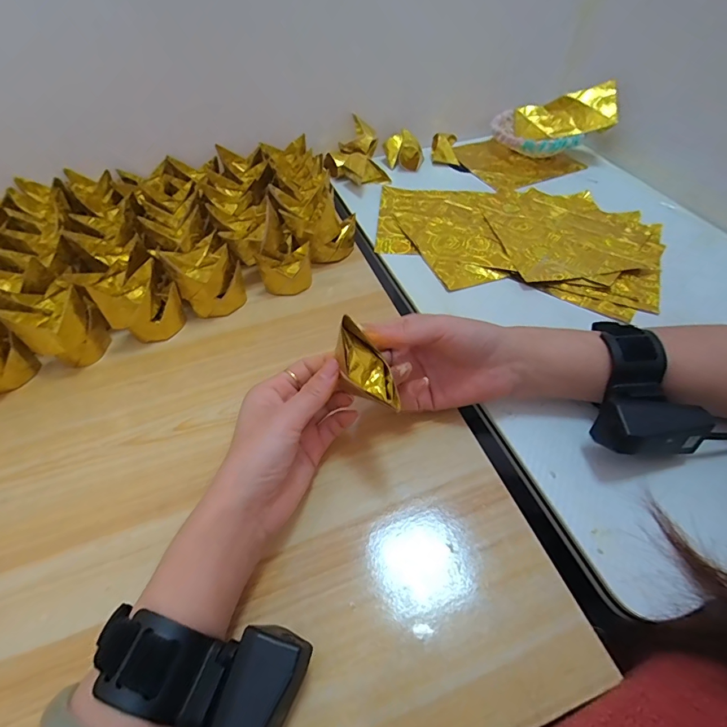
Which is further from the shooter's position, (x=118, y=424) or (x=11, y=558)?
(x=118, y=424)

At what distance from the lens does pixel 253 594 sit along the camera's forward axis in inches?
10.06

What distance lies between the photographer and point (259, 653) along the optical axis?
0.201m

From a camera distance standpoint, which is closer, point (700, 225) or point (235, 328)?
point (235, 328)

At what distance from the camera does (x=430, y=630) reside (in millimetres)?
243

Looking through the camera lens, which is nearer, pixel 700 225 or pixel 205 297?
pixel 205 297

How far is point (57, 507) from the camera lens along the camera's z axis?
0.294 metres

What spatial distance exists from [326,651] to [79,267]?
0.416m

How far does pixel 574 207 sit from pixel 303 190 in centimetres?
32.1

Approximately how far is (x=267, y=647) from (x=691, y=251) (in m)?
0.557

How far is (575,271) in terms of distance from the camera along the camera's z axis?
42.0 centimetres

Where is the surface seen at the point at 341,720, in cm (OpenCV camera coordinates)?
(-1.1, 18.6, 21.7)

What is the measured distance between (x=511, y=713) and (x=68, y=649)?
24.8cm

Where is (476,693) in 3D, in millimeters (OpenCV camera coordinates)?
(61, 177, 223)

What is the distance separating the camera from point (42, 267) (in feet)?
1.235

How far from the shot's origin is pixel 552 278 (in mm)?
414

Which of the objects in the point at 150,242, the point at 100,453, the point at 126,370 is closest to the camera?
the point at 100,453

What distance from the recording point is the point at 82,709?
7.07 inches

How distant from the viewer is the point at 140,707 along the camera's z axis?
0.179 m

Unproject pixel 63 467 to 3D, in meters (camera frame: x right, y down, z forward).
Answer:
(-0.226, 0.078, 0.313)

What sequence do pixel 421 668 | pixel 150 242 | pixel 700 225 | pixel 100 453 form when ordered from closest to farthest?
pixel 421 668, pixel 100 453, pixel 150 242, pixel 700 225

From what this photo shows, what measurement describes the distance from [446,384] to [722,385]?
0.599 feet

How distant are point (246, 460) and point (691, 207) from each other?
0.573 meters
